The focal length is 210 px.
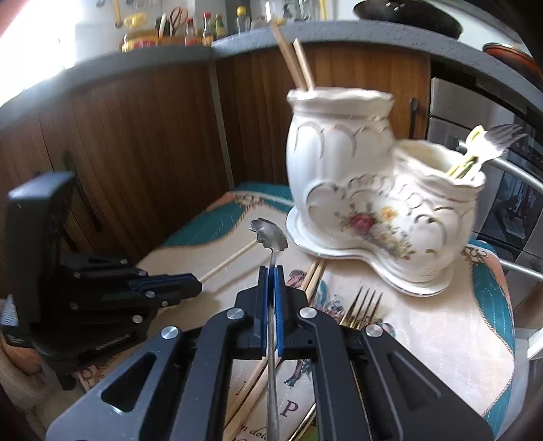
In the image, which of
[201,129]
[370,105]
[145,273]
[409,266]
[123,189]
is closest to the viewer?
[370,105]

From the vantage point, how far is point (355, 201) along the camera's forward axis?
13.8 centimetres

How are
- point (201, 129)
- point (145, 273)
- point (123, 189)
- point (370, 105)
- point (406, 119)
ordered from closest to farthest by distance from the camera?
point (370, 105) → point (145, 273) → point (406, 119) → point (123, 189) → point (201, 129)

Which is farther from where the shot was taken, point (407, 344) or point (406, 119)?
point (406, 119)

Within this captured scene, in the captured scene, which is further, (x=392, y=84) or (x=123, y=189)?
(x=123, y=189)

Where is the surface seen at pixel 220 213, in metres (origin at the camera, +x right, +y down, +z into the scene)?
(-0.065, -0.012, 0.274)

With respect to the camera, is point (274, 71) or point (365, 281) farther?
point (274, 71)

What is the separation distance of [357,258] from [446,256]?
0.082 m

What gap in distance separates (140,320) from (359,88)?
433mm

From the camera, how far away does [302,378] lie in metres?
0.114

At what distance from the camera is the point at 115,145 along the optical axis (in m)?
0.275

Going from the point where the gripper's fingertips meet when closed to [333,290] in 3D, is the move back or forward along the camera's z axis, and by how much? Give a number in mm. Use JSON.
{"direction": "forward", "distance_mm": 42}

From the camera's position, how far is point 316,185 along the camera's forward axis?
0.472ft

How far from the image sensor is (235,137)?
19.53 inches

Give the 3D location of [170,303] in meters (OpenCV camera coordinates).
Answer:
(-0.077, 0.064, 0.142)

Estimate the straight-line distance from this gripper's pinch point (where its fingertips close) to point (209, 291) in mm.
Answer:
83

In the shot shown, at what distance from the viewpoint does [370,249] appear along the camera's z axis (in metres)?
0.169

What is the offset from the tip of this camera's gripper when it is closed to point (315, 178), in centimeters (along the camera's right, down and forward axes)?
(3.2, -6.8, 1.4)

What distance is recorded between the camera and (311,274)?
18.8 centimetres

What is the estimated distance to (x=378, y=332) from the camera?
0.063 m

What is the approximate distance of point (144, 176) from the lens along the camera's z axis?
0.348 m

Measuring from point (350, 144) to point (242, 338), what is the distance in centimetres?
12.3

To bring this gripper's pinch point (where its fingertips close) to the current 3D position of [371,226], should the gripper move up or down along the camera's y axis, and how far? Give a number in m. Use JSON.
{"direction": "up", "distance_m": 0.033}

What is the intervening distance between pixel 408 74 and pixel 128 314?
472 mm

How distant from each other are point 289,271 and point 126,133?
14.01 inches

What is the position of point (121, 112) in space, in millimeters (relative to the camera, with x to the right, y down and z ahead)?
(-259, -194, 261)
